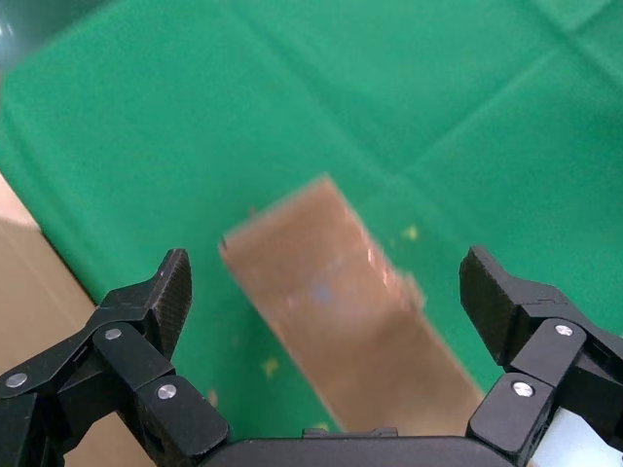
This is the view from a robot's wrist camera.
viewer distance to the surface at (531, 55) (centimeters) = 46.6
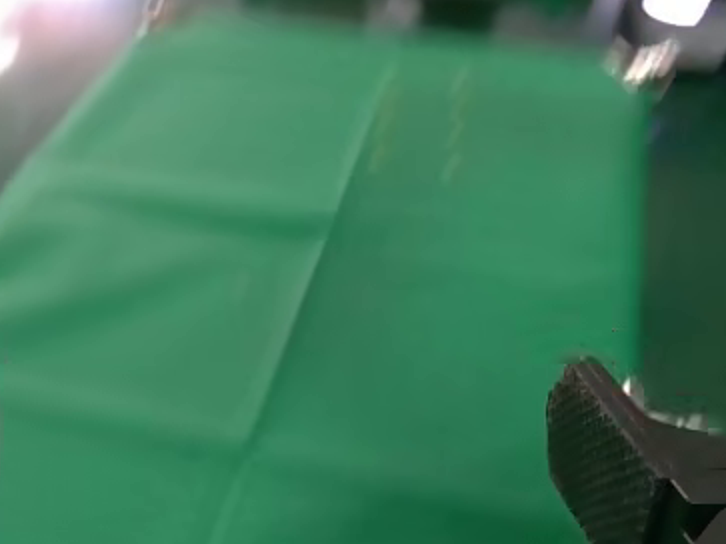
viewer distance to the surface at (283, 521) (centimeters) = 58.0
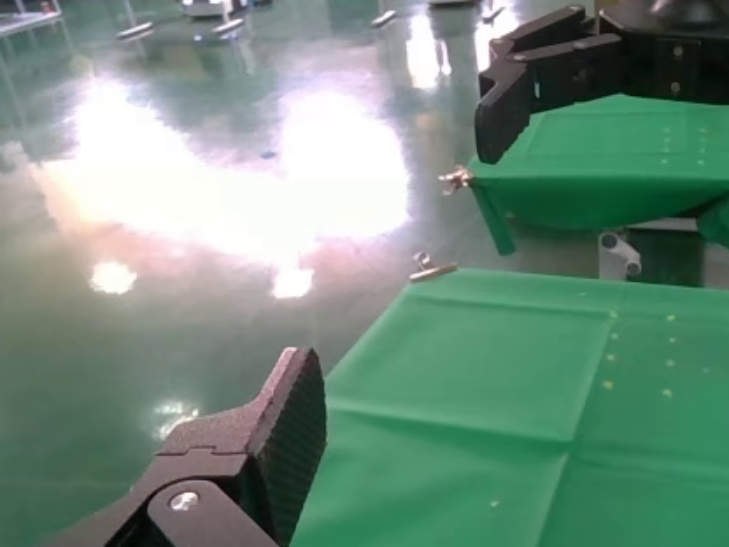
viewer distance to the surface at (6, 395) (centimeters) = 237.9
